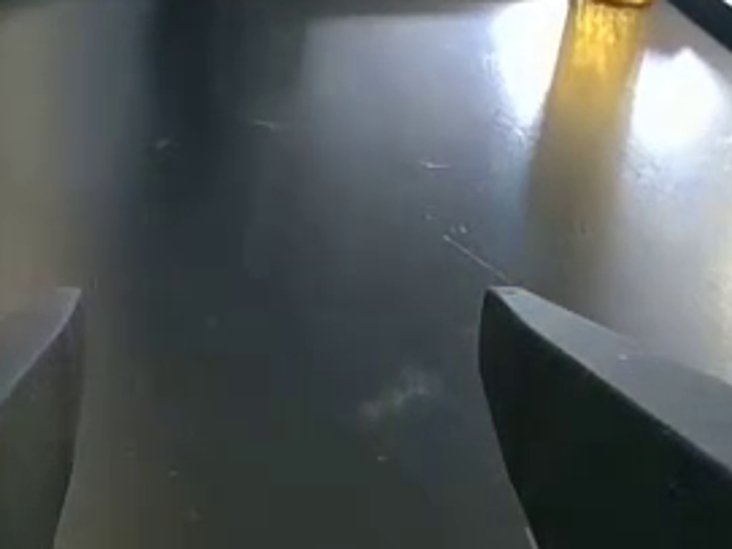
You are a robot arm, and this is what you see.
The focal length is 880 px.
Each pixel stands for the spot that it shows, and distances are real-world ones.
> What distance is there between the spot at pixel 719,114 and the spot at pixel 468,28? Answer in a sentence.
The vector from the spot at pixel 719,114 to the spot at pixel 468,28 has a length of 16.3 centimetres.
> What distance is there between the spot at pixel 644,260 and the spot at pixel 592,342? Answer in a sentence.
The vector from the spot at pixel 644,260 to the spot at pixel 592,342 has a length of 35.9 centimetres.
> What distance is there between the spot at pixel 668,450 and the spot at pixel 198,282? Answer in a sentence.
The vector from the spot at pixel 668,450 to the spot at pixel 198,282 has a length of 30.8 centimetres.
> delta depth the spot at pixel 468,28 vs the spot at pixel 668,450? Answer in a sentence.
Measured from the camera, the spot at pixel 468,28 sits behind the spot at pixel 668,450 by 52.2 centimetres.
